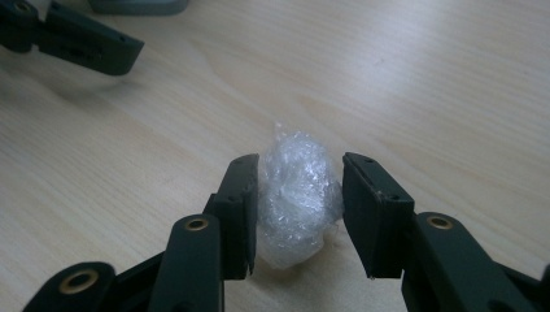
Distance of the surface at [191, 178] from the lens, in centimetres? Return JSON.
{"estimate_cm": 13.6}
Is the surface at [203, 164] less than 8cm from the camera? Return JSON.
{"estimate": false}
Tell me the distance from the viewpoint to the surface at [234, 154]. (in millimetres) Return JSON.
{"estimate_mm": 146}
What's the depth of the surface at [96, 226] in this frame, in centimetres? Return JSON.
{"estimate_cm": 12.0}
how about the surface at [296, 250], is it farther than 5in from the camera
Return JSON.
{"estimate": false}
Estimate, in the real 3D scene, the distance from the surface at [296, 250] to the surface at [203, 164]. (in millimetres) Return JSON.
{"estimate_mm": 74}
